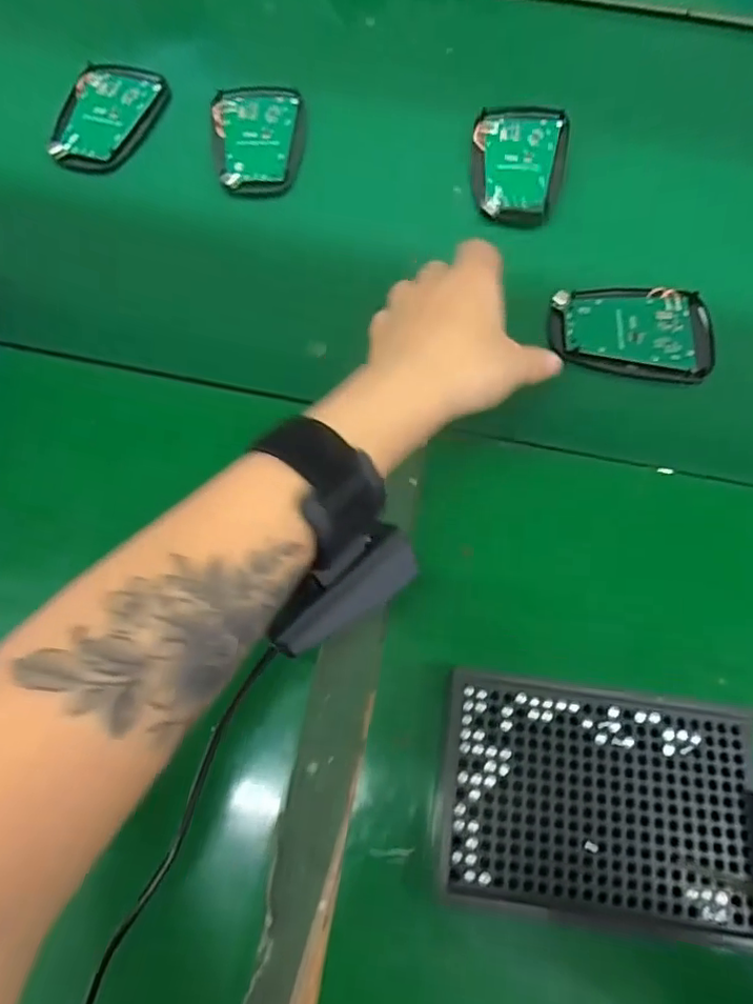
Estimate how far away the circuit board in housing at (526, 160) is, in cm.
41.4
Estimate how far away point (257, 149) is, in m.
0.415
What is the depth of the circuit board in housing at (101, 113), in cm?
42.8
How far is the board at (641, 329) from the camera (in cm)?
37.2
